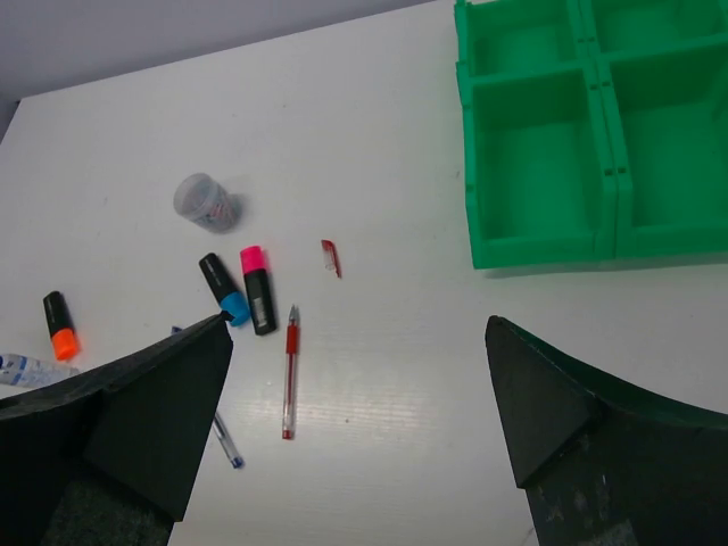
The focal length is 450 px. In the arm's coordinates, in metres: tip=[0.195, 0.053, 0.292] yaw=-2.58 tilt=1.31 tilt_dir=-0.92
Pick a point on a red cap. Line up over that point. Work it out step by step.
Red cap: pixel (251, 256)
Spot straight below the gripper: (466, 418)
Offset right in the image: about -0.224 m
Offset up in the image: about 0.180 m
Image right, in the arm's axes = (cos(yaw), sin(yaw)) = (cos(-2.58), sin(-2.58)) = (-0.846, -0.533)
Image up, in the arm's axes = (-sin(yaw), cos(yaw)) = (0.533, -0.846)
Move = offset right * image right + offset up * image up = -0.224 * (-0.846, -0.533) + 0.180 * (0.533, -0.846) = (0.285, -0.033) m
Goal = tip + move = (0.195, 0.053) + (0.285, -0.033) = (0.480, 0.020) m
Distance to move = sqrt(0.285^2 + (-0.033)^2) = 0.287 m
Lined up before the move (within 0.02 m)? 0.287 >= 0.02, so no
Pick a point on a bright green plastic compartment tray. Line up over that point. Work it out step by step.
Bright green plastic compartment tray: pixel (595, 99)
Spot straight below the gripper: (466, 418)
Offset right in the image: about 0.144 m
Offset up in the image: about 0.253 m
Image right, in the arm's axes = (cos(yaw), sin(yaw)) = (cos(-2.58), sin(-2.58)) = (-0.846, -0.533)
Image up, in the arm's axes = (-sin(yaw), cos(yaw)) = (0.533, -0.846)
Move = offset right * image right + offset up * image up = 0.144 * (-0.846, -0.533) + 0.253 * (0.533, -0.846) = (0.013, -0.291) m
Goal = tip + move = (0.195, 0.053) + (0.013, -0.291) = (0.208, -0.238) m
Distance to move = sqrt(0.013^2 + (-0.291)^2) = 0.291 m
Lined up before the move (within 0.02 m)? 0.291 >= 0.02, so no
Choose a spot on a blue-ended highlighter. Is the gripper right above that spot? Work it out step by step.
Blue-ended highlighter: pixel (231, 300)
Spot straight below the gripper: (466, 418)
Offset right in the image: about -0.244 m
Offset up in the image: about 0.129 m
Image right, in the arm's axes = (cos(yaw), sin(yaw)) = (cos(-2.58), sin(-2.58)) = (-0.846, -0.533)
Image up, in the arm's axes = (-sin(yaw), cos(yaw)) = (0.533, -0.846)
Move = offset right * image right + offset up * image up = -0.244 * (-0.846, -0.533) + 0.129 * (0.533, -0.846) = (0.275, 0.021) m
Goal = tip + move = (0.195, 0.053) + (0.275, 0.021) = (0.470, 0.074) m
Distance to move = sqrt(0.275^2 + 0.021^2) = 0.276 m
Lined up (within 0.02 m)? 0.276 >= 0.02, so no
